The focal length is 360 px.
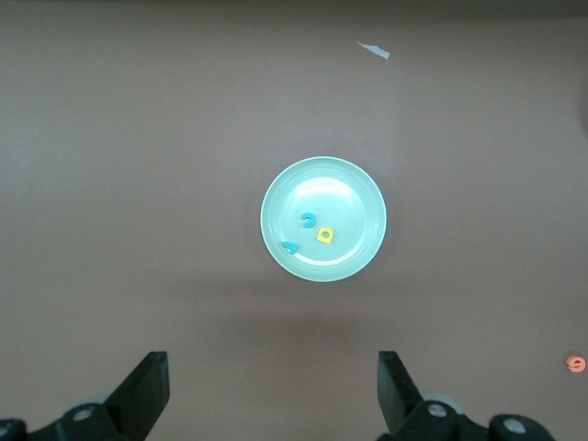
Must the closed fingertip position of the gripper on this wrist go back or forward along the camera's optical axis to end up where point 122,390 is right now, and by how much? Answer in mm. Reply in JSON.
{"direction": "back", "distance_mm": 47}

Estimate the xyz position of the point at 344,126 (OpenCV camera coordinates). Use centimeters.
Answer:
(7.8, -15.9, 57.6)

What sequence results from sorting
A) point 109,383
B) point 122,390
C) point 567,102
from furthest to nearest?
point 109,383 → point 567,102 → point 122,390

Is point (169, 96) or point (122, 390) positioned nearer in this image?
point (122, 390)

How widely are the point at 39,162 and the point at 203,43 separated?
340 mm

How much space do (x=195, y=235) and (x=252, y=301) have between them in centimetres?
14.5

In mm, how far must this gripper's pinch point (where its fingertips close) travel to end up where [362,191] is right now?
437

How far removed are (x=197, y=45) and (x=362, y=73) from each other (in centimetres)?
27.1

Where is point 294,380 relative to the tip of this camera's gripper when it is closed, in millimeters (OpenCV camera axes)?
(6, 201, 433)

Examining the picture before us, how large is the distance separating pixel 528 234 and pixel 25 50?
88.1cm

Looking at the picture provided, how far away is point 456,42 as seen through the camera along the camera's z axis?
0.565 metres

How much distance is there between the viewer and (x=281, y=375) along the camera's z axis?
59.7 centimetres

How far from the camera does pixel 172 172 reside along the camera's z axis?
587 mm

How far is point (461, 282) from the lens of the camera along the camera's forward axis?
583 millimetres

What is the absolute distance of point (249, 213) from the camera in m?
0.588

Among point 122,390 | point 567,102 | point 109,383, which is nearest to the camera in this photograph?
point 122,390

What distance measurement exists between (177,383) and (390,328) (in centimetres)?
37.3

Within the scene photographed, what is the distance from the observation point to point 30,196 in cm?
59.5

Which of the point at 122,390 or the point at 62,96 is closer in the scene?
the point at 122,390

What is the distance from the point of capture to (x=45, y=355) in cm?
60.8

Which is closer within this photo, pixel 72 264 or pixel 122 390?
pixel 122 390

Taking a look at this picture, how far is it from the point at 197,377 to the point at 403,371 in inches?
21.84

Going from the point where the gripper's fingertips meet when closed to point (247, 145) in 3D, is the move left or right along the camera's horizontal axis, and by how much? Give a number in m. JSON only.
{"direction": "left", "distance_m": 0.070}

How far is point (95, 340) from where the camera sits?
60.4 cm

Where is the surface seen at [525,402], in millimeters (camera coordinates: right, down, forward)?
(381, 298, 589)

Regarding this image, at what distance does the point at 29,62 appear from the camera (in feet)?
1.919

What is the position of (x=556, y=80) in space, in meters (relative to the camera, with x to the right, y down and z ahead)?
(0.414, -0.230, 0.563)
